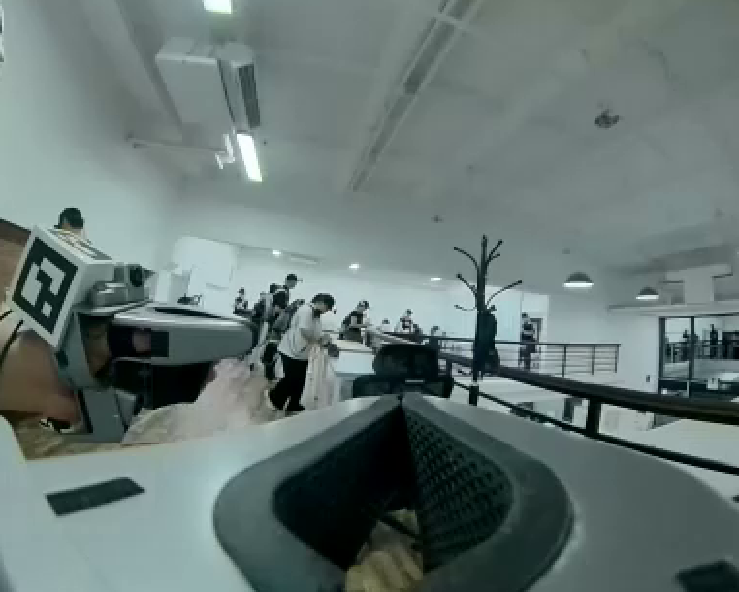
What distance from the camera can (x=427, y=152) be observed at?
3711 millimetres

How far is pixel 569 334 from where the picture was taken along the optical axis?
18.774 feet

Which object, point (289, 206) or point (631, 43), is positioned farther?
point (289, 206)

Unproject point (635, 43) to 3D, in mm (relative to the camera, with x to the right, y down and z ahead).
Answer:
(2188, -2042, 1311)

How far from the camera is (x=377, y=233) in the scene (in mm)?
5152

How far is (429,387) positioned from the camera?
1.407m

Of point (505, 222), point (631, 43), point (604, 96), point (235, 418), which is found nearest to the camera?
point (631, 43)

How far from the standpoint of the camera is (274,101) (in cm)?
282.9

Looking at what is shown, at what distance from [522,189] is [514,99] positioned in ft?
6.524

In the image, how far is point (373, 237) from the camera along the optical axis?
16.952 feet

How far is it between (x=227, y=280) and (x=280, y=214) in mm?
1550

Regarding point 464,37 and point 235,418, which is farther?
point 235,418

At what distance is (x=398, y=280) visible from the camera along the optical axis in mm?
5555

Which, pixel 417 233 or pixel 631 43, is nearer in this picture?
pixel 631 43

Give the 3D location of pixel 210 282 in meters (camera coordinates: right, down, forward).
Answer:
(-2.913, -0.193, 5.132)

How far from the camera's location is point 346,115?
3029 millimetres

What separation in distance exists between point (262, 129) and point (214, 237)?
7.471 feet

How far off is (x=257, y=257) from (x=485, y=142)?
4251 mm

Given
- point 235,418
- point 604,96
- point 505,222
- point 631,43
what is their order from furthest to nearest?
1. point 505,222
2. point 235,418
3. point 604,96
4. point 631,43

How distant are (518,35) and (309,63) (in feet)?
6.288

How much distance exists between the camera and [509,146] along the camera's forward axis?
321.0 centimetres

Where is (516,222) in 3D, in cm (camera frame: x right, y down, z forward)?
(285.1, -138.7, 513.0)

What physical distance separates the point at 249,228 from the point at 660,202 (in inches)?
278.72
